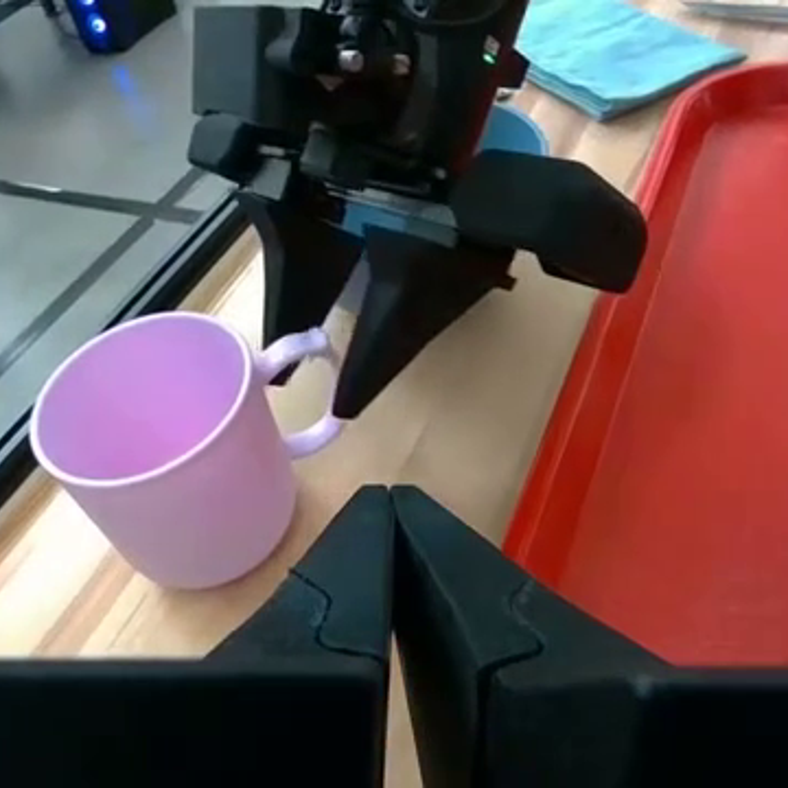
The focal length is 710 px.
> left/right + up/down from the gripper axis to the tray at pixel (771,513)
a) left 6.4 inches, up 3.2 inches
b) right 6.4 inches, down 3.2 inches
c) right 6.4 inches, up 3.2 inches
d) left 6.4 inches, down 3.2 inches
b)
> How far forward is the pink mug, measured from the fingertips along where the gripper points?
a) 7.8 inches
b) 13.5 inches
a)
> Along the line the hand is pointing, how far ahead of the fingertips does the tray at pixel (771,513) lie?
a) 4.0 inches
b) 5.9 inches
b)
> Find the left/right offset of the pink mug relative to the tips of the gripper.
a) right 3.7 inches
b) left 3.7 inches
b)
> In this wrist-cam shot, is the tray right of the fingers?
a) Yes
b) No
a)
